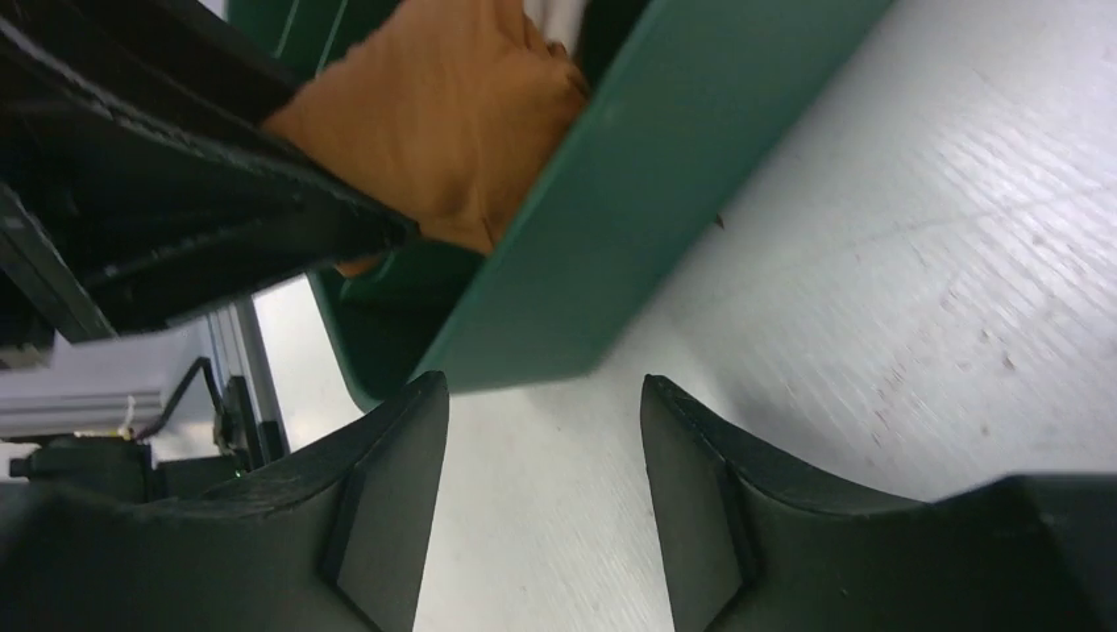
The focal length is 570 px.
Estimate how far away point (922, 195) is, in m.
0.143
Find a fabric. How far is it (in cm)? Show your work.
Position in the image: (436, 117)
Edges: (362, 43), (543, 165)
Span in pixels = √((543 - 362)² + (165 - 43)²) = 218 px
Actual span ≈ 4.8 cm
Distance = focal length · actual span / span in pixels = 570 · 4.8 / 218 = 12.6 cm
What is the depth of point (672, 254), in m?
0.182
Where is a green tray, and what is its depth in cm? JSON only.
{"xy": [723, 66], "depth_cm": 12.6}
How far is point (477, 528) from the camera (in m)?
0.259
